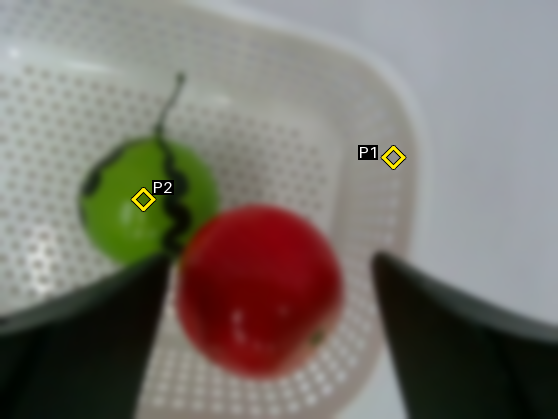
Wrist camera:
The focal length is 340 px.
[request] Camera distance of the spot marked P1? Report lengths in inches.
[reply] 8.7
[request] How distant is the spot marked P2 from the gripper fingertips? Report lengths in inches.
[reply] 3.1
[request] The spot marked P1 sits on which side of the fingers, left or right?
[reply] right
